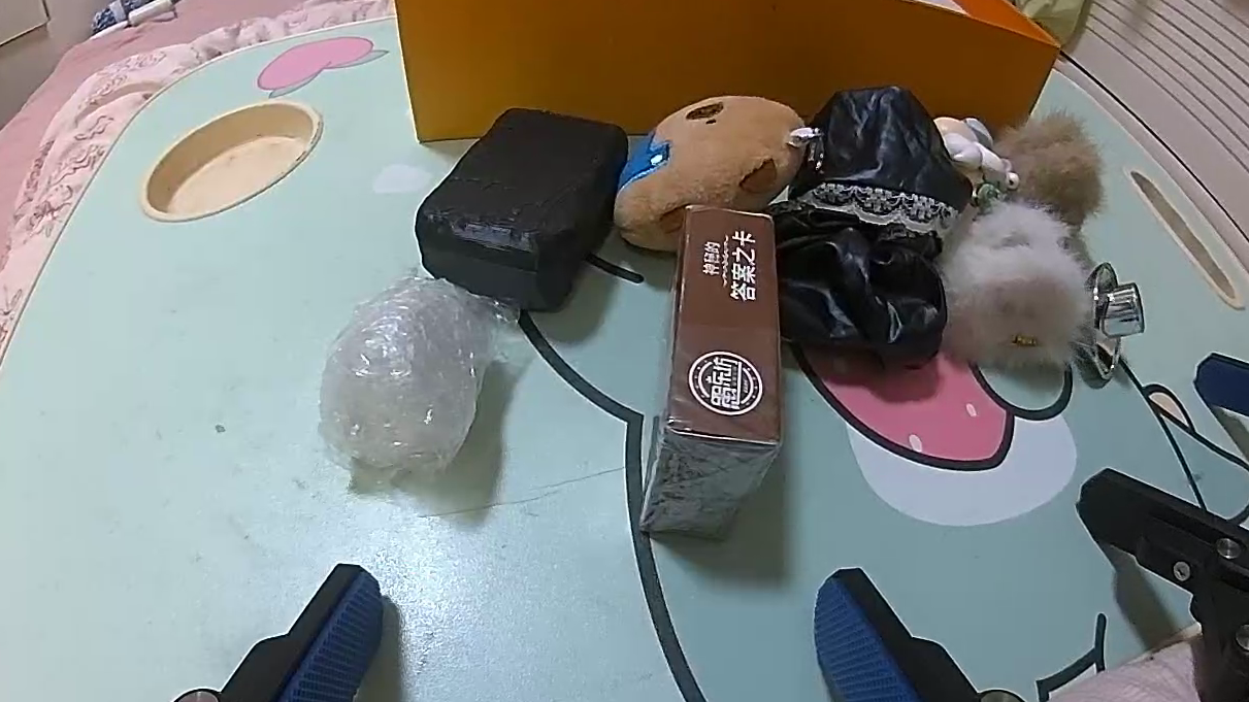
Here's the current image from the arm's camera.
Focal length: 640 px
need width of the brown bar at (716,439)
1.8 cm
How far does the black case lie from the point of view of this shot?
14.3 cm
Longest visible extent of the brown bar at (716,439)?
6.5 cm
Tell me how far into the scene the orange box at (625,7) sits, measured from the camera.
16.4 cm
